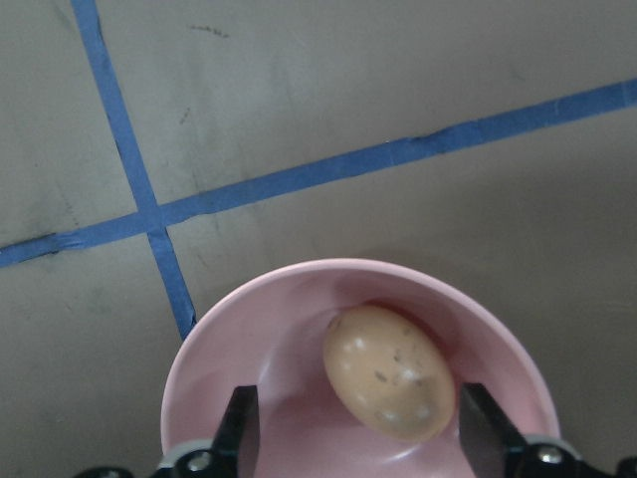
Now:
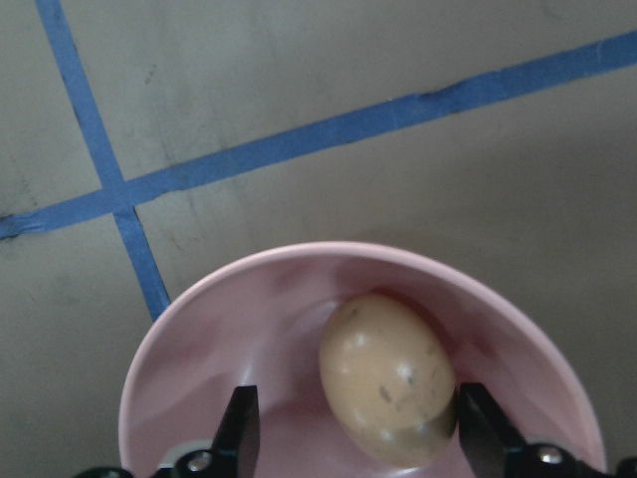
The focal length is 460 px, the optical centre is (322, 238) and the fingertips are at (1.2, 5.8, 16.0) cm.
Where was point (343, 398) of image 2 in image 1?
[348, 389]
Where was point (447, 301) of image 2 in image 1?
[435, 308]
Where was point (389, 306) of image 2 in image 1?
[385, 314]
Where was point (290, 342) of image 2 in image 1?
[300, 345]
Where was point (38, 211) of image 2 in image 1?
[79, 230]
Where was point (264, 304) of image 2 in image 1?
[278, 313]
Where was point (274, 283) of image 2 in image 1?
[287, 295]
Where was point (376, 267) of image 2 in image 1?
[375, 279]
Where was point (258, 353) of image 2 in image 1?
[272, 355]
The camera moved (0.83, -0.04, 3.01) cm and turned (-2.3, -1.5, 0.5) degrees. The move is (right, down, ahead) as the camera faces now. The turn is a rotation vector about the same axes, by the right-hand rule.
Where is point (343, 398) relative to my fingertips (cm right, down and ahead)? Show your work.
In image 1: (348, 389)
Lens distortion: small
Corrected for the turn = (348, 389) rotated by (2.3, 1.5, -0.5) degrees = (361, 369)
Shift in y = 369 - 398 = -29 px
Pixels from centre = 369 - 238 = 131 px
Depth = (focal length * move down - pixels from centre * move ahead) / shift = (460 * (-0.04) - 131 * 3.01) / (-29) = (-18.4 - 394.31) / (-29) = -412.71 / (-29) = 14.2 cm
Right of the camera = (x - centre x) * depth / focal length = (343 - 322) * 14.2 / 460 = 0.6 cm
Down from the camera = (y - centre y) * depth / focal length = (398 - 238) * 14.2 / 460 = 4.9 cm
From the fingertips = (right, down, depth) - fingertips = (0.6, 4.9, 14.2) - (1.2, 5.8, 16.0) = (-0.6, -0.9, -1.8) cm
Between the fingers? maybe
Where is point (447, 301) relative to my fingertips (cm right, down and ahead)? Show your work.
In image 1: (435, 308)
Lens distortion: small, but the point shifts too little to triangulate reliably
Depth by eye ~ 14.6 cm
Right of the camera = (x - centre x) * depth / focal length = (447 - 322) * 14.6 / 460 = 4.0 cm
Down from the camera = (y - centre y) * depth / focal length = (301 - 238) * 14.6 / 460 = 2.0 cm
From the fingertips = (right, down, depth) - fingertips = (4.0, 2.0, 14.6) - (1.2, 5.8, 16.0) = (2.8, -3.8, -1.4) cm
Between the fingers? no
